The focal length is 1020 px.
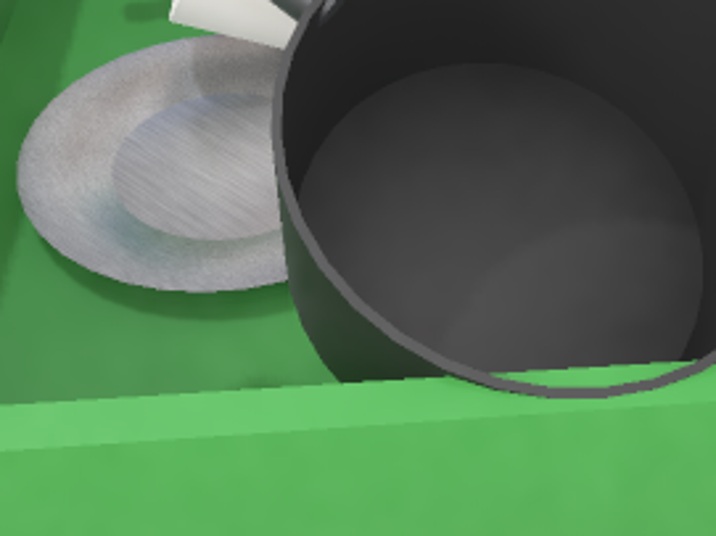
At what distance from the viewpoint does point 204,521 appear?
0.967ft

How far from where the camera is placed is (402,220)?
1.276 feet

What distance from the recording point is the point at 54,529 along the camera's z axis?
29.2 cm

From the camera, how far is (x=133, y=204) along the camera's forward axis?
56.4 cm

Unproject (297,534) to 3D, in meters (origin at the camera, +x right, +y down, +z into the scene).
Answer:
(-0.017, 0.075, 0.304)

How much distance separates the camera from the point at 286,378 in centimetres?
48.8

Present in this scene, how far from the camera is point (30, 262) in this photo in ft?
1.771

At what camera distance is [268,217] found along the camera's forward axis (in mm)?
557

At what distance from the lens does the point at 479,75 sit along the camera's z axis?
0.414 metres

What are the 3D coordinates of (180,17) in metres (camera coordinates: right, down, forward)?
(-0.104, -0.148, 0.594)

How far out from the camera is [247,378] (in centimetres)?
48.8
